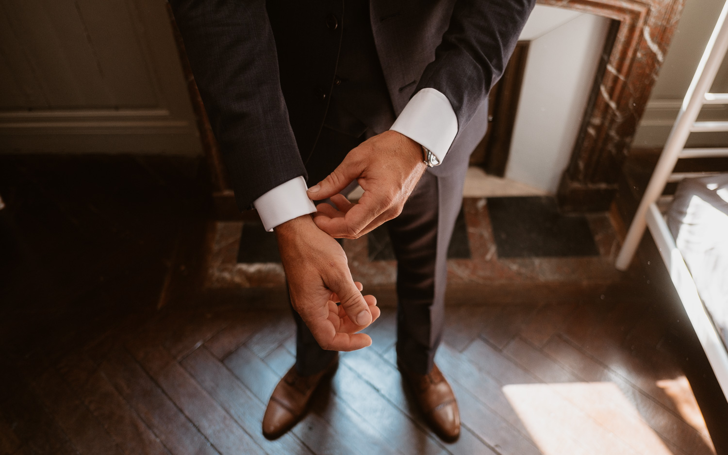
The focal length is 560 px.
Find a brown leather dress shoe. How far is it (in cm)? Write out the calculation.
Location: (291, 399)
Edges: (263, 434), (337, 355)
Apparent size = √((337 − 263)² + (434 − 355)²) = 108 px
Actual size ≈ 22.8 cm
Distance from the camera = focal length × actual size / apparent size = 560 × 22.8 / 108 = 118.2 cm
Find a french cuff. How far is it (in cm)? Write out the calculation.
Location: (429, 122)
Edges: (413, 96), (446, 154)
Apparent size = √((446 − 413)² + (154 − 96)²) = 67 px
Actual size ≈ 8.4 cm
Distance from the camera = focal length × actual size / apparent size = 560 × 8.4 / 67 = 70.2 cm
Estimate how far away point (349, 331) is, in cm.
76.2
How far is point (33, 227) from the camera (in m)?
1.627
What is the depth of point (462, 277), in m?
1.446
